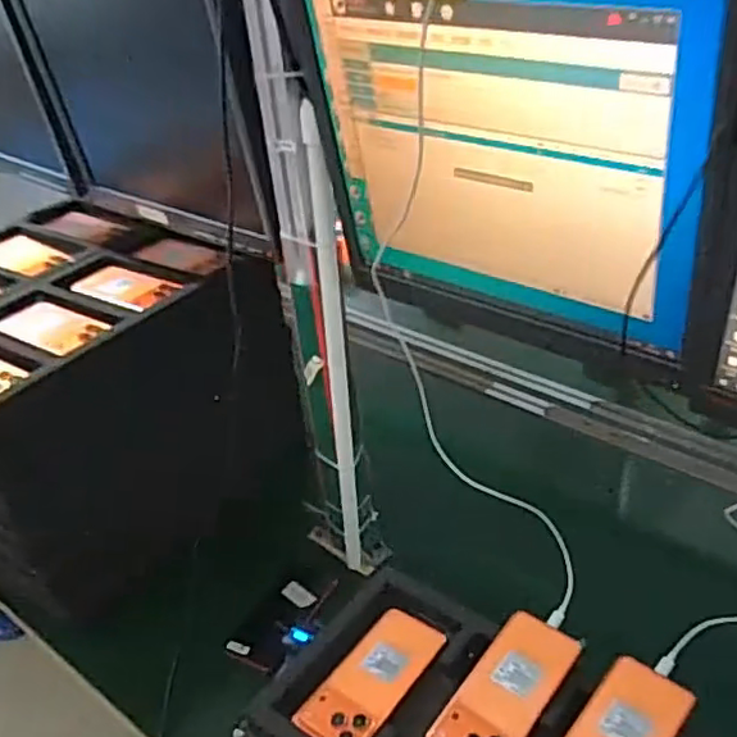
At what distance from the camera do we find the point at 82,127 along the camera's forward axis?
1015mm

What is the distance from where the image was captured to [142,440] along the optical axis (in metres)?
0.909

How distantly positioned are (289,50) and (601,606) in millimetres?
639

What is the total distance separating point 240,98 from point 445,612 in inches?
21.26

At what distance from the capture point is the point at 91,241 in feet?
3.880

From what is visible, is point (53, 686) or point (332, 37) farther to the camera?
point (53, 686)

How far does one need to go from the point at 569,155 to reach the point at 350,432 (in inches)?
18.48

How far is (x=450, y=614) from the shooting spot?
750 mm

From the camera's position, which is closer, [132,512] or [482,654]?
[482,654]

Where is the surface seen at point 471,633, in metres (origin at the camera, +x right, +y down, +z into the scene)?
(0.103, 0.267, 0.729)

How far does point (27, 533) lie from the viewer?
89.8 centimetres

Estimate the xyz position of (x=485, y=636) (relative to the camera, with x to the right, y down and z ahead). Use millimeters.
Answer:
(116, 267, 722)

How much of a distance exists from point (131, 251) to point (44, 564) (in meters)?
0.482

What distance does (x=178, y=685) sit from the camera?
2.878 ft

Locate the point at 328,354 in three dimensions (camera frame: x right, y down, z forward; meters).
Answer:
(-0.044, -0.013, 0.879)

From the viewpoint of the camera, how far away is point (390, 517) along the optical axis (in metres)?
1.025

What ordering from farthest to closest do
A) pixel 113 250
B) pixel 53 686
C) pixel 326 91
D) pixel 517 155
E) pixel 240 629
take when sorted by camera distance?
pixel 53 686
pixel 113 250
pixel 240 629
pixel 326 91
pixel 517 155

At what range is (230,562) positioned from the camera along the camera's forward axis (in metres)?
0.953

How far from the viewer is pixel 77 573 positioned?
902mm

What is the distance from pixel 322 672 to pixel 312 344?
360 millimetres

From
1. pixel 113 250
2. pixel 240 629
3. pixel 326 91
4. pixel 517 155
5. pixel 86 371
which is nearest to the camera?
pixel 517 155

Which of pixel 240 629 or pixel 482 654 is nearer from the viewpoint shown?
pixel 482 654

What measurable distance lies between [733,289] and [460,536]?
1.836 feet
